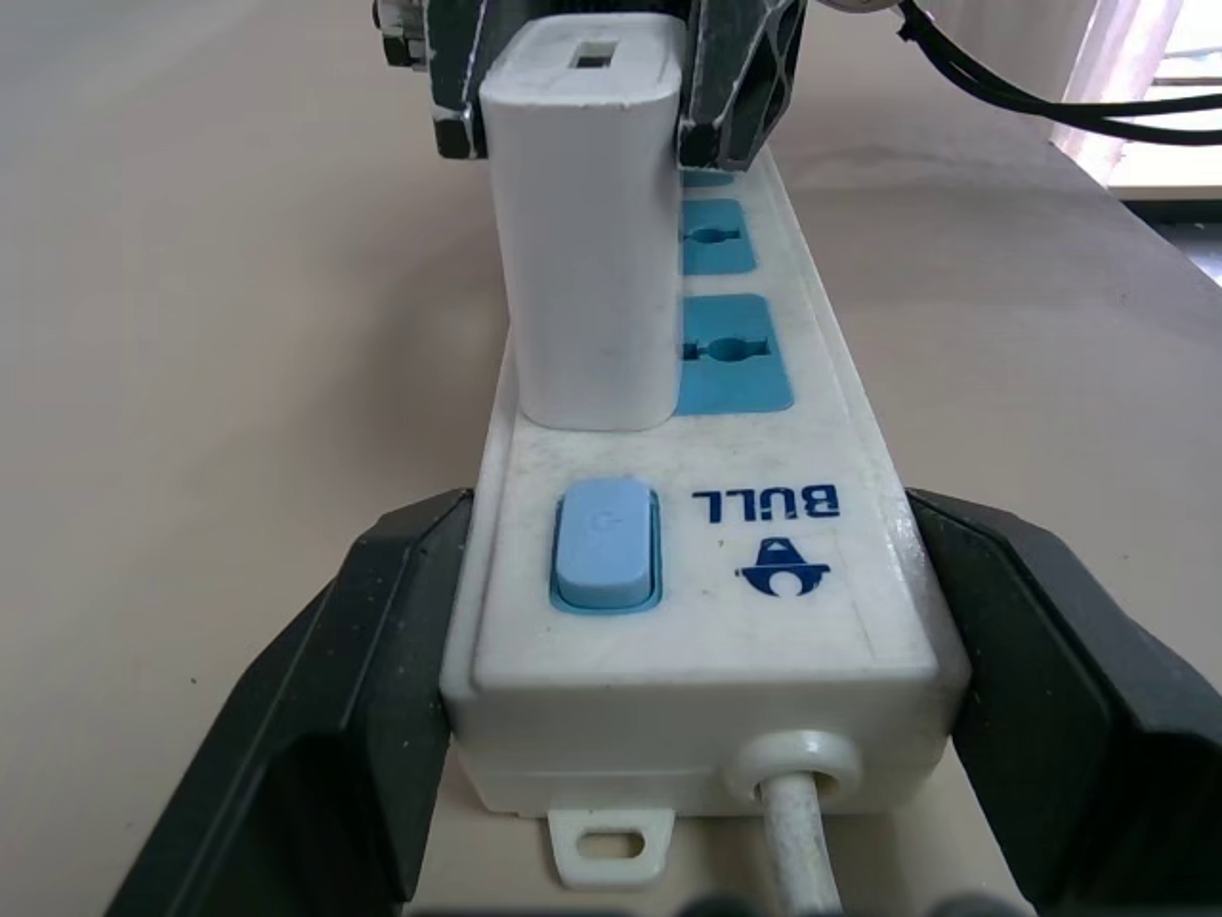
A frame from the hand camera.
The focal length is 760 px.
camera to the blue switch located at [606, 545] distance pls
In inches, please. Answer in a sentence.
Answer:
The blue switch located at [606, 545] appears at a camera distance of 3.5 inches.
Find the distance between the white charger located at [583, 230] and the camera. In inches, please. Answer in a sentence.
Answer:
The camera is separated from the white charger located at [583, 230] by 3.4 inches.
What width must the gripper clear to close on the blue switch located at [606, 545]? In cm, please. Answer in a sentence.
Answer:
The span of the blue switch located at [606, 545] from edge to edge is 1.2 centimeters.
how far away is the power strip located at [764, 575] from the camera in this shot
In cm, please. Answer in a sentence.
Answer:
The power strip located at [764, 575] has a depth from the camera of 8.8 centimeters.
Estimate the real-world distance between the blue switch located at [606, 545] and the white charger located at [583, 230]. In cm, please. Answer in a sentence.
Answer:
The straight-line distance between the blue switch located at [606, 545] and the white charger located at [583, 230] is 3.6 centimeters.
